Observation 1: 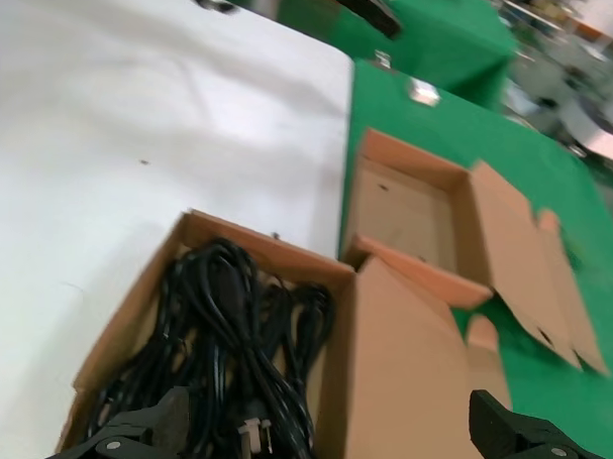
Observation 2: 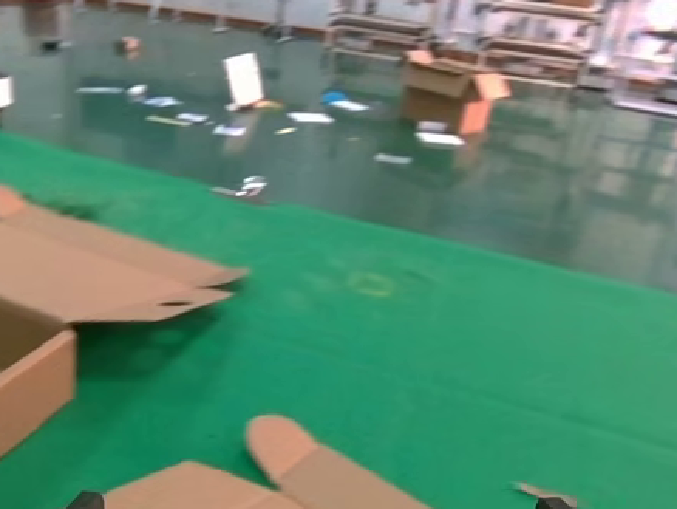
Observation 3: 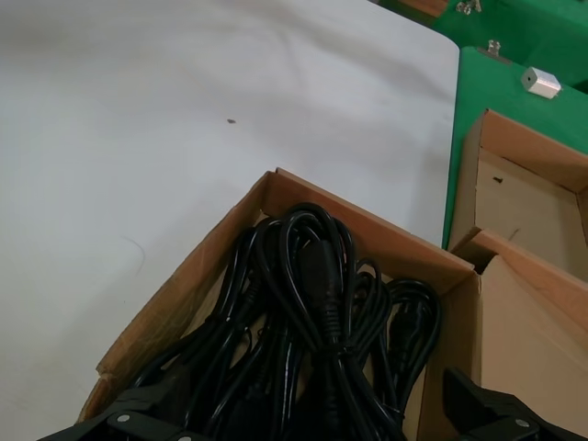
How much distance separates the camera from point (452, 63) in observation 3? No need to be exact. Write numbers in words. sixty-six centimetres
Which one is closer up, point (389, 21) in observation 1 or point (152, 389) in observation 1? point (152, 389) in observation 1
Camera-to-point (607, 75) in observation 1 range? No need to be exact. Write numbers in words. five hundred two centimetres
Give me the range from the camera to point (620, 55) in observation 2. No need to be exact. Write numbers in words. five hundred sixty-nine centimetres
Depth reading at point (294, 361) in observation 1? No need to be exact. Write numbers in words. thirty-six centimetres
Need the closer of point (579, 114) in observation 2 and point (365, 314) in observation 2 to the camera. point (365, 314) in observation 2
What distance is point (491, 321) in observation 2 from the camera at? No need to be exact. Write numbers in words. fifty-six centimetres
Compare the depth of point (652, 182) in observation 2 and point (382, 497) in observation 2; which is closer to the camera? point (382, 497) in observation 2
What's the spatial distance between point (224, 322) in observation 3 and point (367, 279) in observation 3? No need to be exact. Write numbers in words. twelve centimetres
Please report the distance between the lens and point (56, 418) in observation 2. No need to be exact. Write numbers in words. thirty-six centimetres
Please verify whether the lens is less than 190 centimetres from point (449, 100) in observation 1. yes
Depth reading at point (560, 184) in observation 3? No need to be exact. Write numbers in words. forty-nine centimetres
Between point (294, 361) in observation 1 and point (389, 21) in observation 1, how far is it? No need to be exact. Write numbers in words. forty-four centimetres
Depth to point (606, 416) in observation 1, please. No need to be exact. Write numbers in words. forty-eight centimetres
